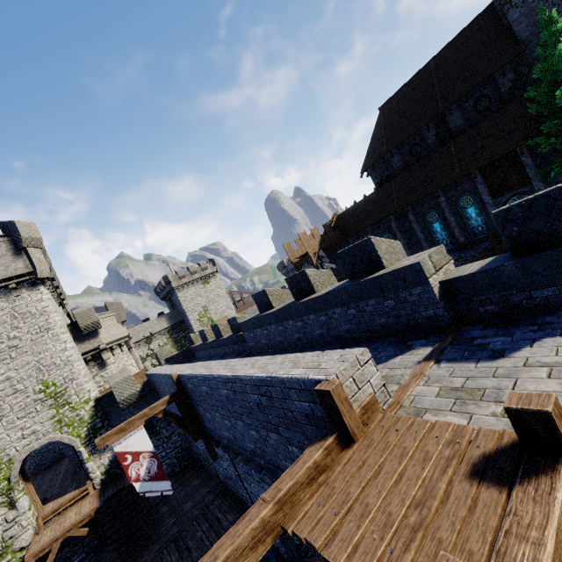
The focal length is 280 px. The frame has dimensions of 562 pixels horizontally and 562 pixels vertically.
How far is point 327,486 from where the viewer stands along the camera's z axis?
3.36 m

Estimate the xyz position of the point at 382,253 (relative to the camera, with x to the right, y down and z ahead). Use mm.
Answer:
(2783, -759, 7711)

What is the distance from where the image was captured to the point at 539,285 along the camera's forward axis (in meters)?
5.07

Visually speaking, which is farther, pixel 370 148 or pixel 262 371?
pixel 370 148

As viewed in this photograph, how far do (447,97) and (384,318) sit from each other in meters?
27.0

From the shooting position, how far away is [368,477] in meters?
3.21

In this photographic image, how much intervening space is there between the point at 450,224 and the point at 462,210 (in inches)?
59.2

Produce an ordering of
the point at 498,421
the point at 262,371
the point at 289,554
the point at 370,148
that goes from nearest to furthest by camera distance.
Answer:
the point at 498,421, the point at 262,371, the point at 289,554, the point at 370,148

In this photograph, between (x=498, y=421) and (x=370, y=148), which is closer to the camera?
(x=498, y=421)

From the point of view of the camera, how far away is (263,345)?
13086 mm

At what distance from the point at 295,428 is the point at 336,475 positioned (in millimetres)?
2098

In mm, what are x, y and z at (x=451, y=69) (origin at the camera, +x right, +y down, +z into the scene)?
(15043, -18601, 24750)

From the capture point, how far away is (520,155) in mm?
19953

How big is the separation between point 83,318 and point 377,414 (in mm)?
25023

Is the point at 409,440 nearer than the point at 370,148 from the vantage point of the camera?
Yes

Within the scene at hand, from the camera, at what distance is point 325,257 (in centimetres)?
3177

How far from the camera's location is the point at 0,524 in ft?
49.0

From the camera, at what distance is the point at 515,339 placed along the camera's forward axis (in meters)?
4.76

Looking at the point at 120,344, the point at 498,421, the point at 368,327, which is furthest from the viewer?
the point at 120,344

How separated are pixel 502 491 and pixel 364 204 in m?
32.3

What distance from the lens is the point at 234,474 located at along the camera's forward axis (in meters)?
12.9

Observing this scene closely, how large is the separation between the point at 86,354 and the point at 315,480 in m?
25.1

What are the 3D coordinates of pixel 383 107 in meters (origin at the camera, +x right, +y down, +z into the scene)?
(11.40, -19.33, 31.31)
